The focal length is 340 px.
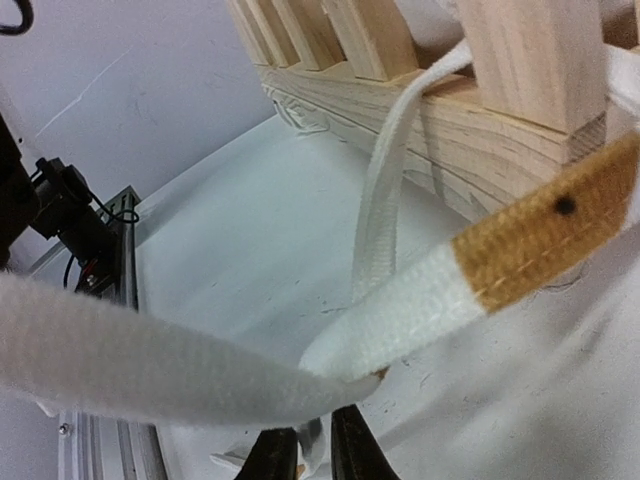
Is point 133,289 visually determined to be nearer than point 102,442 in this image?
No

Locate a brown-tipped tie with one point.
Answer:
(420, 299)

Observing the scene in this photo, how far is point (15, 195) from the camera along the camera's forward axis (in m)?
0.090

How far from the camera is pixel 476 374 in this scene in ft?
0.461

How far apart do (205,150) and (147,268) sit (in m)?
0.334

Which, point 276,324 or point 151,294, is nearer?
point 276,324

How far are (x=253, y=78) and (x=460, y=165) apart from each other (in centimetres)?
61.7

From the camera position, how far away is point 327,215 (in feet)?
0.960

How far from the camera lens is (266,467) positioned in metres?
0.060

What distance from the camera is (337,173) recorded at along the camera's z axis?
343 mm

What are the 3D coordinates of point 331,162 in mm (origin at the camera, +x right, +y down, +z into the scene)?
(20, -86, 369)

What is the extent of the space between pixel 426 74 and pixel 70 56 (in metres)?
0.626

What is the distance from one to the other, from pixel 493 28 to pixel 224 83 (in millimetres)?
628

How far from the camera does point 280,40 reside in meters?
0.231

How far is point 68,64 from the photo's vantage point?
17.00 inches

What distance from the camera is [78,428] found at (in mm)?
188

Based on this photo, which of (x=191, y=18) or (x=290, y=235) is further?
(x=191, y=18)

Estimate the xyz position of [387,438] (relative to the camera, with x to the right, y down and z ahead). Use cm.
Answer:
(3.3, 8.9, 13.5)
